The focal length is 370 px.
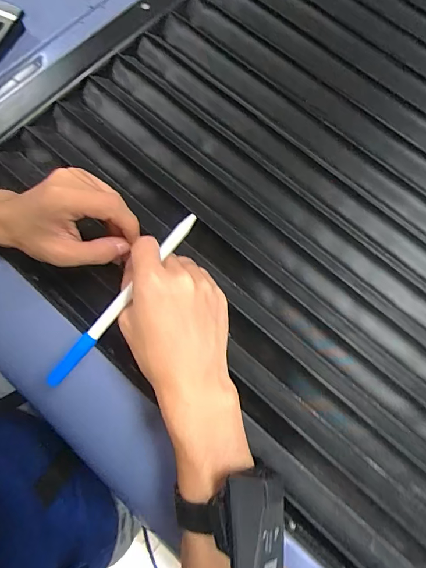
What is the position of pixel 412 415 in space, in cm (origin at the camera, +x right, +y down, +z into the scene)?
(18.6, 12.3, 34.8)

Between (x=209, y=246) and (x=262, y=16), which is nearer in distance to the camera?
(x=209, y=246)

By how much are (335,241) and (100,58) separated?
1.141 ft

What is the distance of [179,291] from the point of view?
26.2 cm

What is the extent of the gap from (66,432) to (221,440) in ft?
0.54

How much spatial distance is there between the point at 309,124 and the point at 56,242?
30.2 cm

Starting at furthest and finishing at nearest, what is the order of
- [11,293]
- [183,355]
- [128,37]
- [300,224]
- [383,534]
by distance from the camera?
[128,37] → [300,224] → [11,293] → [383,534] → [183,355]

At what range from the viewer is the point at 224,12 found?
1.504 ft

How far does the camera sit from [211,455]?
10.13 inches

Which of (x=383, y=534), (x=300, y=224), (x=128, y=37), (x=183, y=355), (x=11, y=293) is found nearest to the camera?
(x=183, y=355)

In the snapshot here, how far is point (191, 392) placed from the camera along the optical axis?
10.36 inches

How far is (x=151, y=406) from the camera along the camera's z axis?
0.33 meters

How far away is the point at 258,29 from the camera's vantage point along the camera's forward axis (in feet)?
1.47

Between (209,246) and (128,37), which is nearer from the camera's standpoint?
(209,246)

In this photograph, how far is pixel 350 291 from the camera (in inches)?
15.39

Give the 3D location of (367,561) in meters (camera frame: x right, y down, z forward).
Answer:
(0.127, 0.228, 0.307)

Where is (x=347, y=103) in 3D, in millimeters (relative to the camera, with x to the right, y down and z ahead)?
(151, -204, 420)

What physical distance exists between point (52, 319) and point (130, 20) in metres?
0.37

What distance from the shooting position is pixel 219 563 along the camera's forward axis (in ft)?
0.82

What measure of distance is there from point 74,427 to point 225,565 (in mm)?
175

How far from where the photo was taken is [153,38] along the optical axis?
0.45m

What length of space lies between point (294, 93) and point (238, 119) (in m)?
0.07
